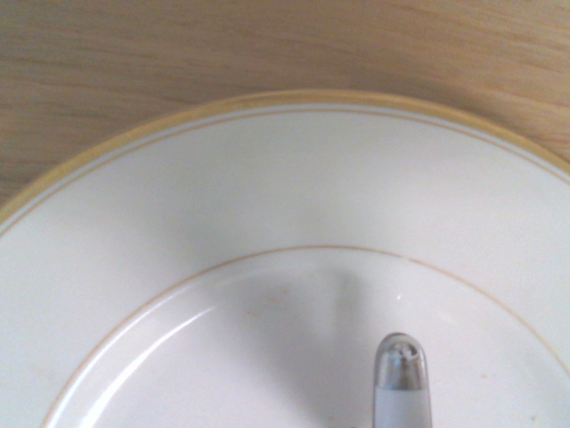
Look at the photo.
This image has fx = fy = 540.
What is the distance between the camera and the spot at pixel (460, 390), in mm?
159mm

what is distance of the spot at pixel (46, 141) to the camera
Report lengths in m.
0.157m

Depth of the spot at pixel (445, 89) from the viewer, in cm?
16.5cm

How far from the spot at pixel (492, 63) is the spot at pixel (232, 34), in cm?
8.0cm

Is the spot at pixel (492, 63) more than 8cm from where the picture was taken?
yes

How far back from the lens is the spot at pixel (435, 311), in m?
0.161m

